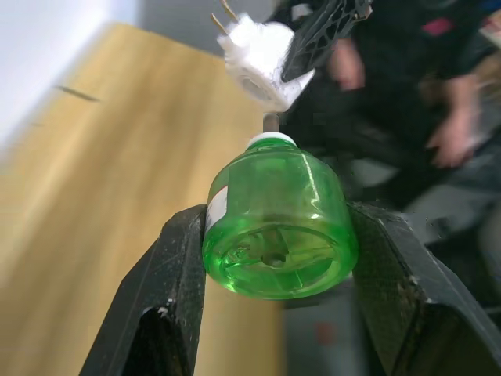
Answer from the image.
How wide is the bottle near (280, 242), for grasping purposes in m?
0.039 m.
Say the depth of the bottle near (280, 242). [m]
0.081 m.
